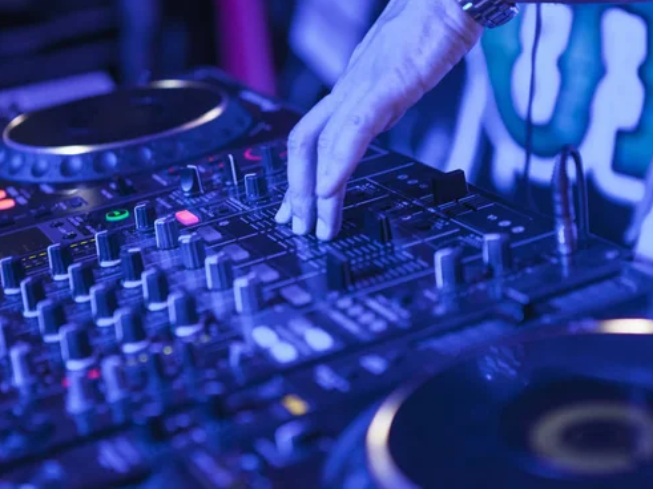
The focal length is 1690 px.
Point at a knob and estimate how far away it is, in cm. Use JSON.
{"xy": [21, 367], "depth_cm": 76.2}
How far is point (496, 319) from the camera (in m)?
0.78
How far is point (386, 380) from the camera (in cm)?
73.0
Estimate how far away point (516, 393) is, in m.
0.69
